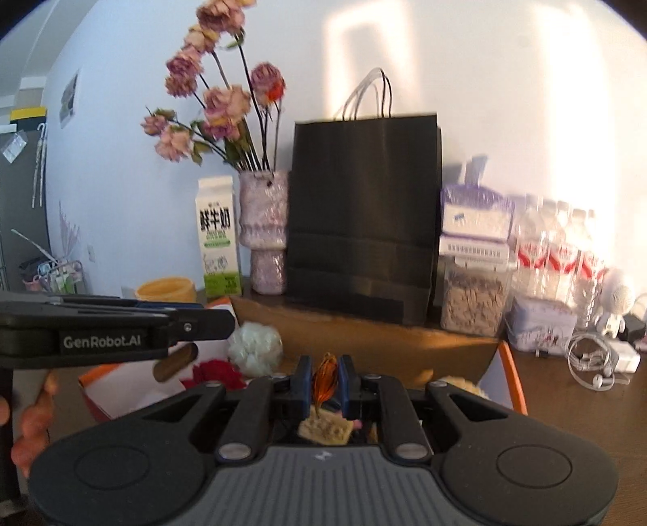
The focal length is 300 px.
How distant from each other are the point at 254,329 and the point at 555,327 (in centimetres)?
41.6

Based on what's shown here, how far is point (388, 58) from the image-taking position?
0.440 meters

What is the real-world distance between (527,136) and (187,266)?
926 mm

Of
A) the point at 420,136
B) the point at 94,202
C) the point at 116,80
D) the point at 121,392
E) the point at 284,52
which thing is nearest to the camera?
the point at 121,392

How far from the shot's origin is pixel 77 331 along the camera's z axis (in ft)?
0.263

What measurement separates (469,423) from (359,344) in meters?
0.257

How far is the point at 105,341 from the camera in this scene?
0.295 ft

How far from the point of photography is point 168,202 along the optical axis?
2.706ft

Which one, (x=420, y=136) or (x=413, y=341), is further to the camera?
(x=420, y=136)

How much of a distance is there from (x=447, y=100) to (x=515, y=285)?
0.346m

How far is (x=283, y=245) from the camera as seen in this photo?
0.549 meters

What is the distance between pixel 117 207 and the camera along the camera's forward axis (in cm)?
98.4

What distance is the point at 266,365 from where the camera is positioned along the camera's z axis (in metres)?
0.318

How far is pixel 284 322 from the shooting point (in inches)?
13.66

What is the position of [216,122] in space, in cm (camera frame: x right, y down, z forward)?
(-17.7, -27.8, 41.4)

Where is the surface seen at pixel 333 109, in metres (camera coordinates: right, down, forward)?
(0.017, -0.367, 0.523)

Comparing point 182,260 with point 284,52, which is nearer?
point 284,52
